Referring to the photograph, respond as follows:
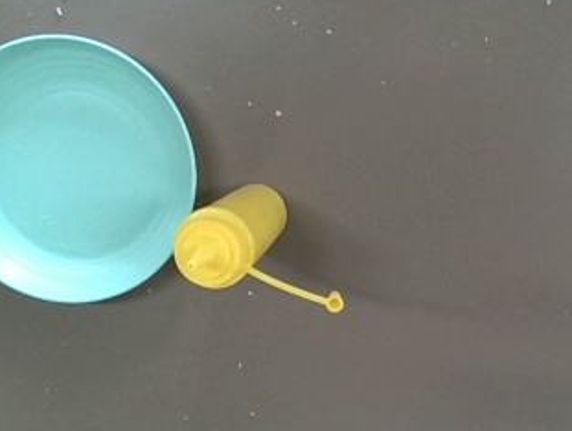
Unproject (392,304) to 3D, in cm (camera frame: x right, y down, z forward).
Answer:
(8.4, 7.0, 55.2)

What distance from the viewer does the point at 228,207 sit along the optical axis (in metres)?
0.438

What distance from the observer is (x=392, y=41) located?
51.9 cm

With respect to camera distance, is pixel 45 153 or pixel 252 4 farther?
pixel 45 153

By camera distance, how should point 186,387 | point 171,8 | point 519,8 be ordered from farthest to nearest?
1. point 186,387
2. point 171,8
3. point 519,8

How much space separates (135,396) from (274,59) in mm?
293

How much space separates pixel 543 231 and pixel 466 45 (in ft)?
0.500

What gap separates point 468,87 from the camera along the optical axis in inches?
20.36

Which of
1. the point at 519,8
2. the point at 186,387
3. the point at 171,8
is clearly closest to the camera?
the point at 519,8

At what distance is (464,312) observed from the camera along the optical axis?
54.5cm

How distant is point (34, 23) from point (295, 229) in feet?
0.812

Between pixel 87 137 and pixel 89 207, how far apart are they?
0.175 feet

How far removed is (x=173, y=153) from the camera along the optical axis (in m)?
0.543

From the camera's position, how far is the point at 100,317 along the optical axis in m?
0.588

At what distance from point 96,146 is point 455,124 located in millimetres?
271

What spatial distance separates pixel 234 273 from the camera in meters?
0.411

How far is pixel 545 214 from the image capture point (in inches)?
20.64

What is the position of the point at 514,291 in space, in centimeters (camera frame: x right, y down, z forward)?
(17.8, 5.9, 53.7)

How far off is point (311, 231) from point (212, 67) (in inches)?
5.65

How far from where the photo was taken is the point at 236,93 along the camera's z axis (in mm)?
542

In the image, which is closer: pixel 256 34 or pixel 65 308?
pixel 256 34

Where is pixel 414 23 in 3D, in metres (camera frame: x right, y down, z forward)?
(0.095, -0.141, 0.515)

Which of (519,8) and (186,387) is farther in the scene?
(186,387)
